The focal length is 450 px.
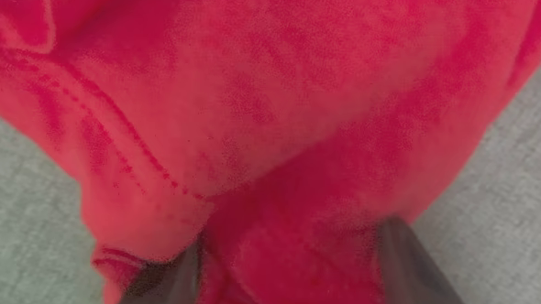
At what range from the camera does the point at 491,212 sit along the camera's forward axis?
0.091m

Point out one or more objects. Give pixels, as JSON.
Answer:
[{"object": "garment", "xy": [292, 24]}]

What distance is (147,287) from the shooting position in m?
0.080

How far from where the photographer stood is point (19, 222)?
9.0 cm

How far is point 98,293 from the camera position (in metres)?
0.091

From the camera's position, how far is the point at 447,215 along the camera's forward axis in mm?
92

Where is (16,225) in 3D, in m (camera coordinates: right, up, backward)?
(-0.050, -0.015, -0.090)

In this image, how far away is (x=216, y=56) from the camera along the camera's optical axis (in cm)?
8.8

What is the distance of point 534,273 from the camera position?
0.089 m

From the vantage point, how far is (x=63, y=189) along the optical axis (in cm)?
9.0

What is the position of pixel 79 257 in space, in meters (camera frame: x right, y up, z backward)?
(-0.038, -0.021, -0.090)
